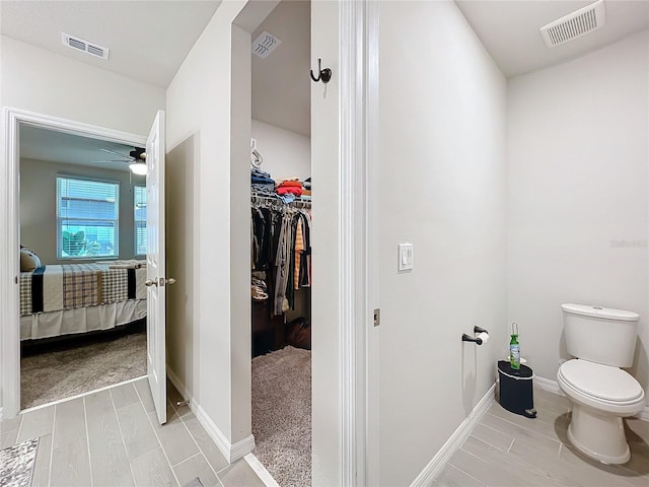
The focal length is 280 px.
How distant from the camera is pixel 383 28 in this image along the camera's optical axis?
1.09 meters

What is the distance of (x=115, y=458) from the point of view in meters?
1.54

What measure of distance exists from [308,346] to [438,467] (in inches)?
69.2

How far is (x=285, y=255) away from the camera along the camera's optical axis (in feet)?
9.08

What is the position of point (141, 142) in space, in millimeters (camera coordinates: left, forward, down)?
(1552, 2402, -856)

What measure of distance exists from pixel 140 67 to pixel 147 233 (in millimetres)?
1294

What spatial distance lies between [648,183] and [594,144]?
15.9 inches

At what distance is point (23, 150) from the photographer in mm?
4395

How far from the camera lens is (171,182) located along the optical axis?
2.30 m

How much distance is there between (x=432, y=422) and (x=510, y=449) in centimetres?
63

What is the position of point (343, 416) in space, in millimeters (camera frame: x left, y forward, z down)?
(-61, 915, 558)

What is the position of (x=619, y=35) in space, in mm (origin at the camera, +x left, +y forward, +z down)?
(-1940, 1865, -1372)

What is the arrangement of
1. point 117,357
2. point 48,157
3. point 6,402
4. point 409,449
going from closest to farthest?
point 409,449, point 6,402, point 117,357, point 48,157

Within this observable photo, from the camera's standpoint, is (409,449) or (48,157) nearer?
(409,449)

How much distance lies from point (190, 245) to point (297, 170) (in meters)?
2.02

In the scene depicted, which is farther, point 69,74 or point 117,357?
point 117,357

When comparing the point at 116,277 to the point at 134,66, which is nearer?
the point at 134,66

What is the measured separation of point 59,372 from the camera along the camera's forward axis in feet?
8.18

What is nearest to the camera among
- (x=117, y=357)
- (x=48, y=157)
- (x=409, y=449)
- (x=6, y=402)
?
(x=409, y=449)

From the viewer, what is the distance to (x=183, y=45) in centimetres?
197

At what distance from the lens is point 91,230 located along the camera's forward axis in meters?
5.30

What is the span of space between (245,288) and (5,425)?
1.86 m

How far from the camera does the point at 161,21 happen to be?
1755 millimetres
